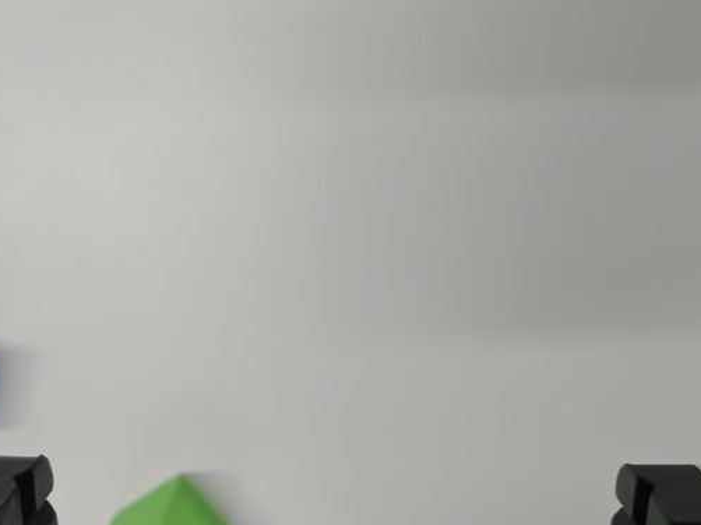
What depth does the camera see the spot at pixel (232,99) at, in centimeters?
39.0 cm
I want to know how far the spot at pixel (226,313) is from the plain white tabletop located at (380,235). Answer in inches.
4.1 in
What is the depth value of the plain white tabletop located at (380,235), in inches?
16.1 in
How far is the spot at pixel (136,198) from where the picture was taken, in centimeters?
40.4 cm
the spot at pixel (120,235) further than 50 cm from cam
No
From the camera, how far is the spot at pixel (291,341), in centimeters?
42.7 cm
